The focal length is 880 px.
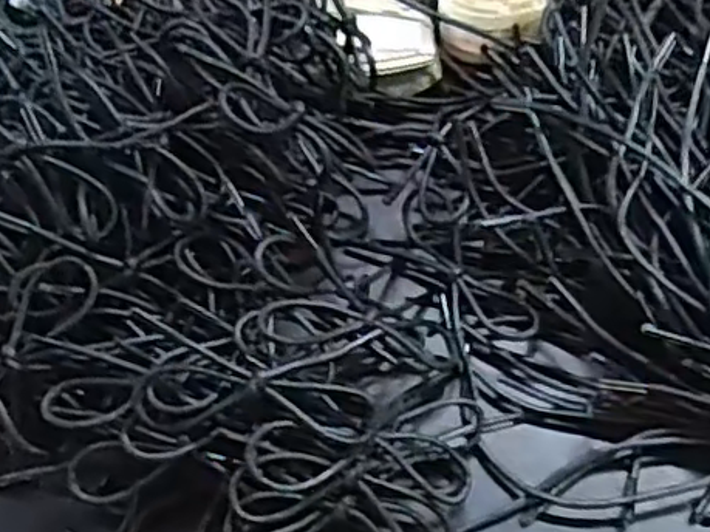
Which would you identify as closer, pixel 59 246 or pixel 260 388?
pixel 260 388

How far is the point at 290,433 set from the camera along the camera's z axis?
275 millimetres

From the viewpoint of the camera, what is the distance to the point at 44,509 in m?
0.285

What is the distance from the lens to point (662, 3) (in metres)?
0.348

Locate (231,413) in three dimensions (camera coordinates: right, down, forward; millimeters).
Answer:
(-38, 45, 271)

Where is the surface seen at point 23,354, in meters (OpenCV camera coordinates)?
(-0.105, 0.028, 0.281)

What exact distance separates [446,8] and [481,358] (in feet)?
0.514

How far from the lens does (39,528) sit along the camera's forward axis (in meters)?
0.283

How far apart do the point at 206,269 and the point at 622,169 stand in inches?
5.76

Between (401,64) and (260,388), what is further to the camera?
(401,64)

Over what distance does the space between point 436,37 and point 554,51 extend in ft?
0.182

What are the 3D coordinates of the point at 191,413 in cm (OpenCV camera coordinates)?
(-4.9, 4.5, 26.5)

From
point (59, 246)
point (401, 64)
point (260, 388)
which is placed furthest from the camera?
point (401, 64)

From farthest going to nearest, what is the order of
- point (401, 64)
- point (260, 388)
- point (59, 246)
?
point (401, 64) > point (59, 246) > point (260, 388)

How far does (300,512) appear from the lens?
262 mm

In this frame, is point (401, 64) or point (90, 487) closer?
point (90, 487)

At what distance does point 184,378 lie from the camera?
275 millimetres

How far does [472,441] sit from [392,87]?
162 mm

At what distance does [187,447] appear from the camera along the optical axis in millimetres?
268

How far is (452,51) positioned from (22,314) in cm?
20.9

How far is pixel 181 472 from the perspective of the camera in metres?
0.284

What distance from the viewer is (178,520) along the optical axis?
280 millimetres

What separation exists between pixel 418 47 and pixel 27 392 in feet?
0.691
